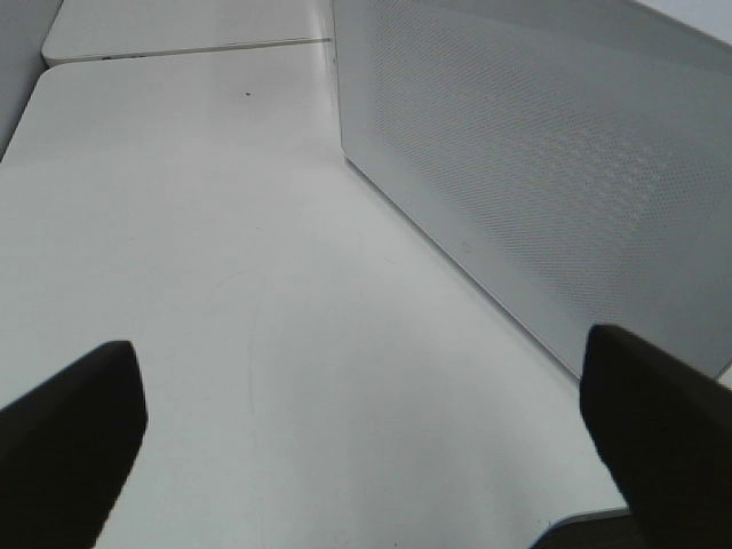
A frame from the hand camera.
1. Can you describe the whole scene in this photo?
A mostly bare, pale surface fills the view, with a light grey panel covered in tiny holes standing along the upper right. Black gripper fingers reach in from the lower left and lower right, and part of a dark, curved object shows at the bottom edge.
2. Distance from camera: which is greater, the perforated white panel at (549, 172) or the spot at (32, 446)?
perforated white panel at (549, 172)
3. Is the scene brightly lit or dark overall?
Brightly lit
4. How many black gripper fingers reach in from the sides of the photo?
Two
5. Say whether the spot at (475, 292) sits closer to the lens than the spot at (214, 416) does. (Y/N)
N
